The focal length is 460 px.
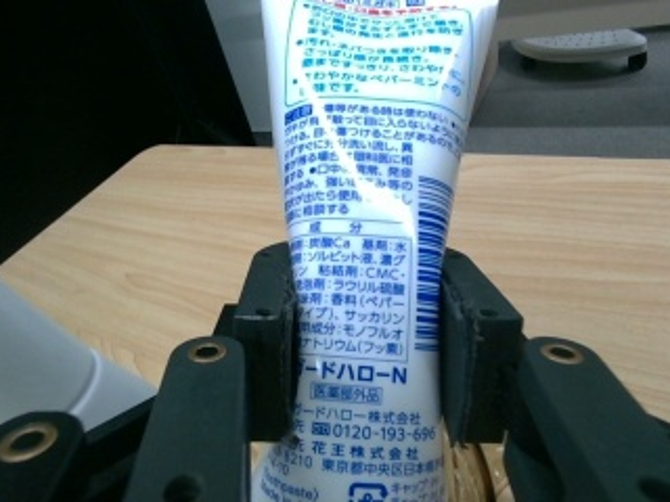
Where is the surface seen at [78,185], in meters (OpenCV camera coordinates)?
(-0.581, -0.150, 1.004)

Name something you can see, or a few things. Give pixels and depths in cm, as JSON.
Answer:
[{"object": "tube", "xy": [367, 210], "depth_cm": 8.4}]

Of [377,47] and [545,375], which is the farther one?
[377,47]

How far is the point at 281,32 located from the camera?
0.091m

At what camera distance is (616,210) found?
0.268m

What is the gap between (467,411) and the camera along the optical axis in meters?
0.078

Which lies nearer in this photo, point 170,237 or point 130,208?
point 170,237

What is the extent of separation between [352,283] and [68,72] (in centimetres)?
111.6

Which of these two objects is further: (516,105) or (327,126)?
(516,105)

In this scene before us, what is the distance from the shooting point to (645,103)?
130.4 centimetres

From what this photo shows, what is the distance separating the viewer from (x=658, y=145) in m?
1.160

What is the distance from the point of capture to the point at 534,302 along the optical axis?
0.236 meters

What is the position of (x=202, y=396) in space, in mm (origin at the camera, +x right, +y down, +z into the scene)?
(-18, 19, 60)

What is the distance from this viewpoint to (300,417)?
82mm

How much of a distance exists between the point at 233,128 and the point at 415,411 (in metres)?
1.316

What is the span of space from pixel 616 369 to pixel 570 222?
0.099 meters

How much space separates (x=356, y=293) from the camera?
8.3 centimetres

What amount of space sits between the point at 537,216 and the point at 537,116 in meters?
1.287
